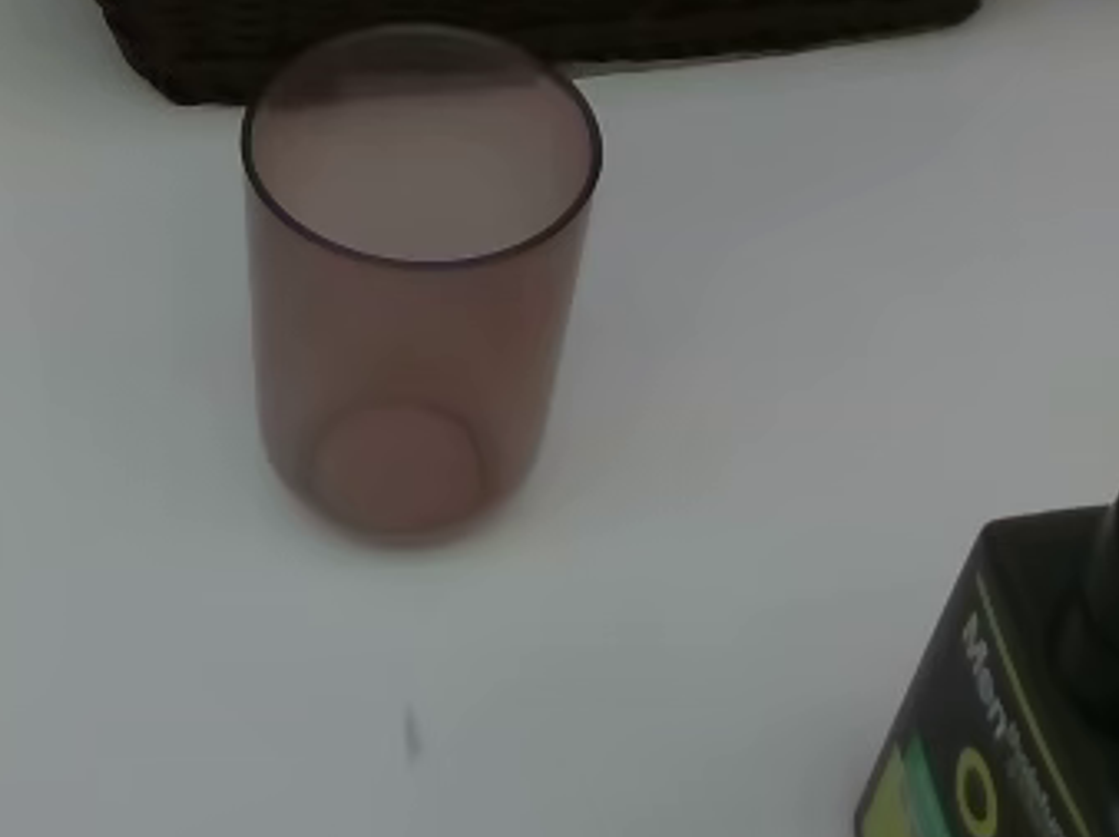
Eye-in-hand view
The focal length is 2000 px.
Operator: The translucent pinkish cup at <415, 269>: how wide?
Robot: Roughly 6.1 centimeters.
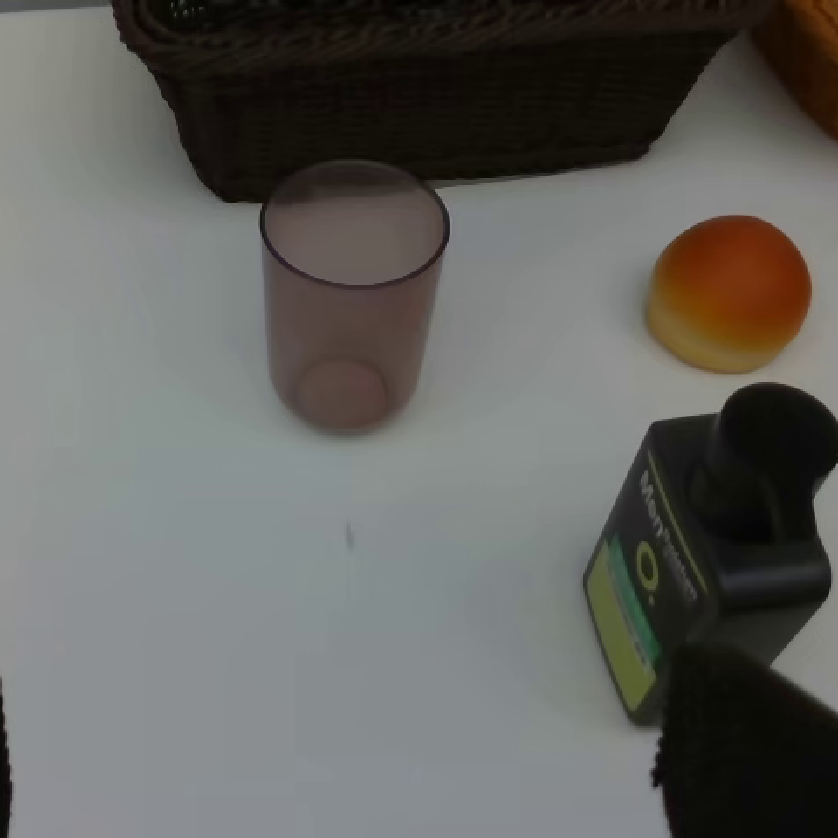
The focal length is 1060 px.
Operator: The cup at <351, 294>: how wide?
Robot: Roughly 6.2 centimeters.
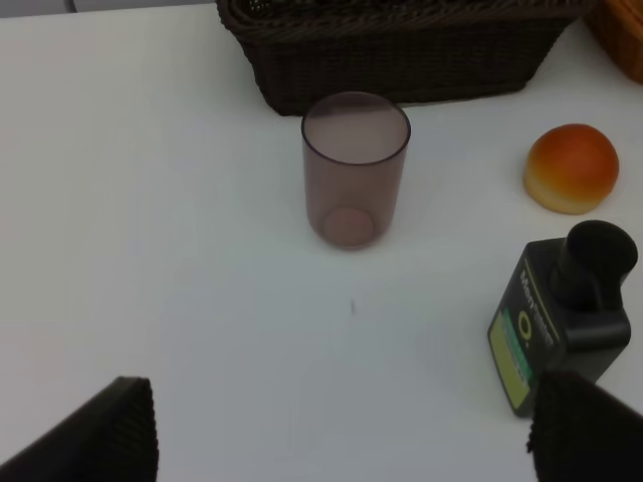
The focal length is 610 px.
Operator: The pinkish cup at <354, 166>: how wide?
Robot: Roughly 6.1 centimeters.
